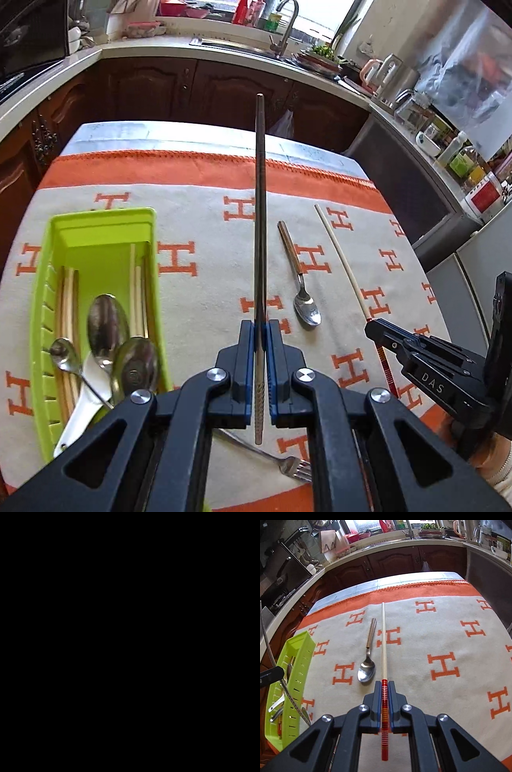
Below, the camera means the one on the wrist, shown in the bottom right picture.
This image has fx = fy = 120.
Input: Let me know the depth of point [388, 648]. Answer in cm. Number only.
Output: 21.1
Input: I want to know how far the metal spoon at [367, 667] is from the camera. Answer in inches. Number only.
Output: 7.6
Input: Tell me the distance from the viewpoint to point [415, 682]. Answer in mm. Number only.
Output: 164
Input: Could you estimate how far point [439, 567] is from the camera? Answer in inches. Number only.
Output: 26.6
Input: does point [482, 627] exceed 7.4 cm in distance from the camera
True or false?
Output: True
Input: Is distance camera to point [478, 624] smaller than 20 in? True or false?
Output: True
